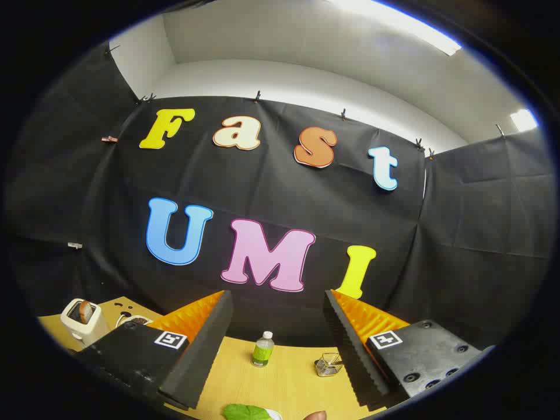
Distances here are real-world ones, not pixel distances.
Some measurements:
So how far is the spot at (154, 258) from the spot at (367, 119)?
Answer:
154.3 centimetres
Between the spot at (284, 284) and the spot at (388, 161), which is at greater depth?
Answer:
the spot at (388, 161)
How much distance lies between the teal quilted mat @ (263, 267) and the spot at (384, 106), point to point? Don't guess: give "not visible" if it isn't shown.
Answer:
not visible
